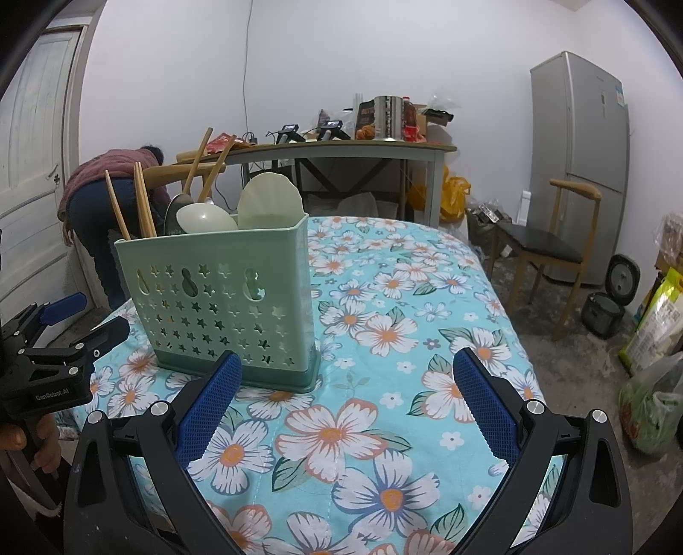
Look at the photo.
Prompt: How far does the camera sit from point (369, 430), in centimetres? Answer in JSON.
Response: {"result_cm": 17.2}

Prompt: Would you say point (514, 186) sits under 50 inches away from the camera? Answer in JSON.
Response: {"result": false}

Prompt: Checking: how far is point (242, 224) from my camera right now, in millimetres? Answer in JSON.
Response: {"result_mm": 190}

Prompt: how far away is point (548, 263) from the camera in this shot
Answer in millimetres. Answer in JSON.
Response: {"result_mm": 802}

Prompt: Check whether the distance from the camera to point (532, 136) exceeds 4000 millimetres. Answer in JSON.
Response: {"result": false}

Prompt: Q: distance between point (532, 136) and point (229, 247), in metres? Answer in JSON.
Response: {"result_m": 2.385}

